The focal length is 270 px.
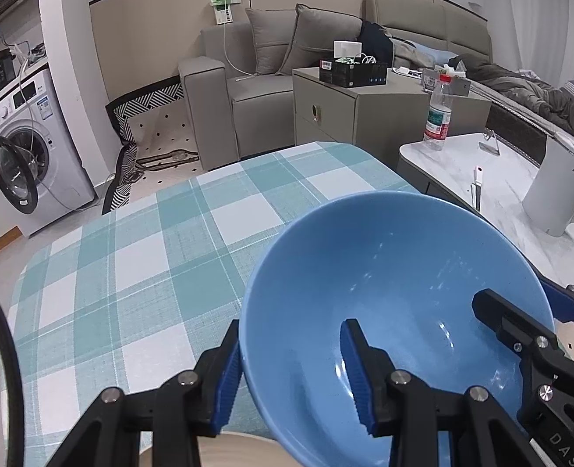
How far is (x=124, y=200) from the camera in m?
1.209

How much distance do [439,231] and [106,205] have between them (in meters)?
1.472

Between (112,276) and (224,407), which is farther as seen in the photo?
(112,276)

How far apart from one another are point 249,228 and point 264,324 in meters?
0.223

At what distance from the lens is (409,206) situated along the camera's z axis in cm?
16.9

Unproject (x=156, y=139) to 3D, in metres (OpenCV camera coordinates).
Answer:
(-0.949, -0.699, 1.710)

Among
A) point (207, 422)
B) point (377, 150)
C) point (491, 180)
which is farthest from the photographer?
point (377, 150)

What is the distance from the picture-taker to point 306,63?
1.283 meters

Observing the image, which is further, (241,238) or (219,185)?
(219,185)

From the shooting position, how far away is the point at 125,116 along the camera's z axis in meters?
1.492

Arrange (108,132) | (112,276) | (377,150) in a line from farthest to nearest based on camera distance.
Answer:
(108,132) > (377,150) > (112,276)

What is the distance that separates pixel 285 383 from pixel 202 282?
7.44 inches

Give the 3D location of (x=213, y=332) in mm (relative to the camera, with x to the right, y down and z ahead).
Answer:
(-71, 93, 237)

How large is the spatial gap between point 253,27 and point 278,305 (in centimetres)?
171.9

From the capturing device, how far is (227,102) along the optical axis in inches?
42.18

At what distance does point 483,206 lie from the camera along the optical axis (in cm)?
48.6

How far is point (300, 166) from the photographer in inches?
17.13

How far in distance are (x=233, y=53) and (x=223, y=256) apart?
64.41 inches

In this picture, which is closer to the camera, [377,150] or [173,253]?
[173,253]

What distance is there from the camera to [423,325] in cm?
17.1

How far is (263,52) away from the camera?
4.428 feet

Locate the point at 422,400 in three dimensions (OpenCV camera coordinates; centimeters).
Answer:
(4.0, 4.9, 6.1)

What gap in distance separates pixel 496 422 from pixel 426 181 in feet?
2.108
